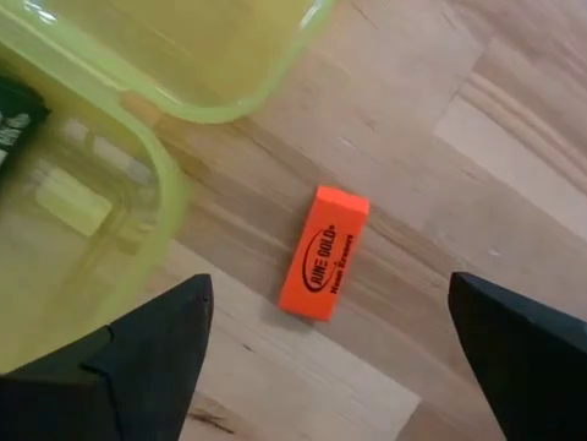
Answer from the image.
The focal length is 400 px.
### Which object, the spot at (40, 365) or the spot at (371, 212), has more distance to the camera?
a. the spot at (371, 212) b. the spot at (40, 365)
a

### Need depth of the spot at (214, 190) from the camera.
a. 74 millimeters b. 150 millimeters c. 36 millimeters d. 304 millimeters
b

### So how far away from us is the spot at (113, 226) in this picture?
a. 262 millimeters b. 816 millimeters c. 462 millimeters d. 148 millimeters
d

### Say the depth of the spot at (73, 298).
a. 276 millimeters b. 149 millimeters
b

### what is distance of the spot at (395, 286) to the camera
a. 154 millimeters b. 79 millimeters
a

